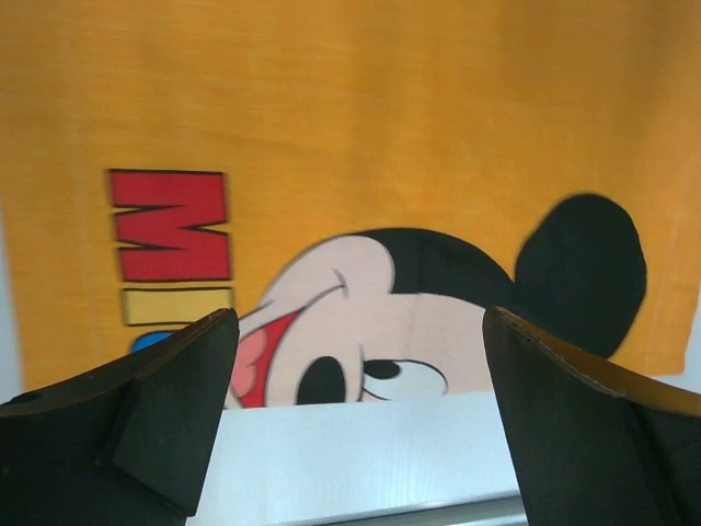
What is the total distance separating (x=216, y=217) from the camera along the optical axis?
0.292m

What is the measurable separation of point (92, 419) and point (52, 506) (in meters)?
0.013

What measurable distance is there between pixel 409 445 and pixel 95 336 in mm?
265

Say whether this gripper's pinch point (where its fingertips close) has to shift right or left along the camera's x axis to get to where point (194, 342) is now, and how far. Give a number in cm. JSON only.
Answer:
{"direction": "left", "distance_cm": 4.3}

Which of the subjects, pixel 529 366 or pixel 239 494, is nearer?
pixel 529 366

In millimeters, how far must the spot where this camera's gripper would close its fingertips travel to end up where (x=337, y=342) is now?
191

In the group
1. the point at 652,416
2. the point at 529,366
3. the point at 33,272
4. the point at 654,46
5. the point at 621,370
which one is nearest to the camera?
the point at 652,416

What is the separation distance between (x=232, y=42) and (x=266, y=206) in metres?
0.105

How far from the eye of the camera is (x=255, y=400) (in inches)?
13.09

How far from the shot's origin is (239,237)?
299 mm

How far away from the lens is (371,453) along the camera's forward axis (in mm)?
370

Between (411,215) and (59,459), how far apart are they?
10.89 inches

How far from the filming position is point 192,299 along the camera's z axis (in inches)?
11.92

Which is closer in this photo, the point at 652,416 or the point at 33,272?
the point at 652,416

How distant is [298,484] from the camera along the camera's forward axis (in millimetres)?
362

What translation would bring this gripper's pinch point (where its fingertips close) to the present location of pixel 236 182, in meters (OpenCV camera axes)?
(-0.082, -0.074, 0.139)

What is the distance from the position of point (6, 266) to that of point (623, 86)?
459 millimetres

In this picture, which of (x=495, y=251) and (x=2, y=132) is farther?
(x=495, y=251)

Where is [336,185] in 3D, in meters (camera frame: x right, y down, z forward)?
(-0.014, -0.055, 0.301)

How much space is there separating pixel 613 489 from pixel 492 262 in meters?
0.281

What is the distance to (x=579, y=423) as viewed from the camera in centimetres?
8.4

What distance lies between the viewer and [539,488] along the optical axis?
103 millimetres

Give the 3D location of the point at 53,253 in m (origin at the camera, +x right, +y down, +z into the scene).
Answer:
(-0.198, -0.007, 0.277)

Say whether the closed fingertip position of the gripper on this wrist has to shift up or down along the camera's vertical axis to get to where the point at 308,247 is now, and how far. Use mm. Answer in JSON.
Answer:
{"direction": "up", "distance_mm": 31}

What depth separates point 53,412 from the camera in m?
0.062

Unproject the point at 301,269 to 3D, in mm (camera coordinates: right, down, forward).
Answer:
(-40, 4, 314)

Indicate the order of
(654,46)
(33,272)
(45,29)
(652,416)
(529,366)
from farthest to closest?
(654,46) → (33,272) → (45,29) → (529,366) → (652,416)
